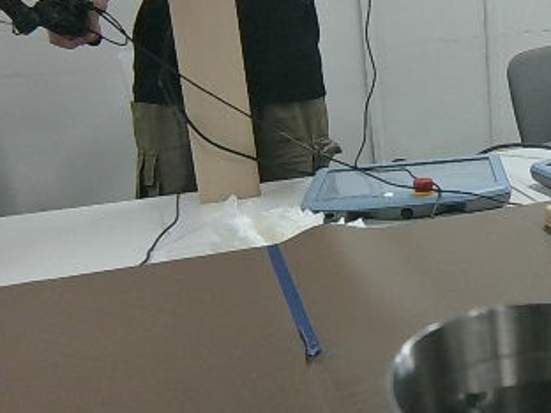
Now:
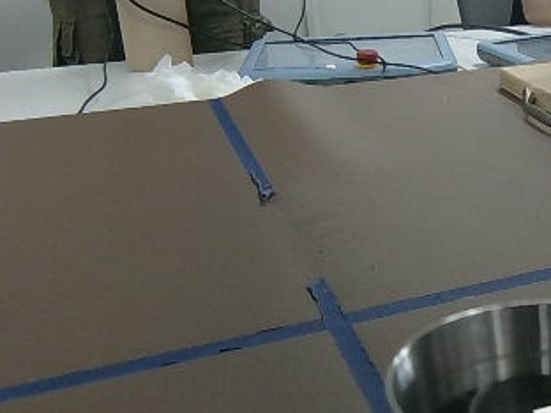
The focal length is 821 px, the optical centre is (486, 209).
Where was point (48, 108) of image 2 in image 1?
[120, 251]
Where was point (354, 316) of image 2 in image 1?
out of view
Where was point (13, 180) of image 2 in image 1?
[81, 340]
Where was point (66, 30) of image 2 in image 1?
[148, 161]
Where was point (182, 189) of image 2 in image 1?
[235, 348]
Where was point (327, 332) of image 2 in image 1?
out of view
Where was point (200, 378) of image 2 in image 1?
out of view
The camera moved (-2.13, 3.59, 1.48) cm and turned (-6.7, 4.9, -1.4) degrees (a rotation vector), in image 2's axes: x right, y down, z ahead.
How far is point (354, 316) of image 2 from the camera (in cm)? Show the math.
Match in image 1: out of view, so can't triangulate
Depth by eye ~ 36.8 cm
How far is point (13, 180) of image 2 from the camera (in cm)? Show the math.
Match in image 1: (81, 340)
Lens distortion: small
Corrected for the turn = (81, 340) rotated by (6.7, -4.9, 1.4) degrees = (-7, 236)
Shift in y = 236 - 180 = 56 px
Pixels from centre = 236 - 209 = 27 px
Depth = (focal length * move down - pixels from centre * move ahead) / shift = (821 * 3.59 - 27 * 1.48) / 56 = (2947.39 - 39.96) / 56 = 2907.43 / 56 = 51.9 cm
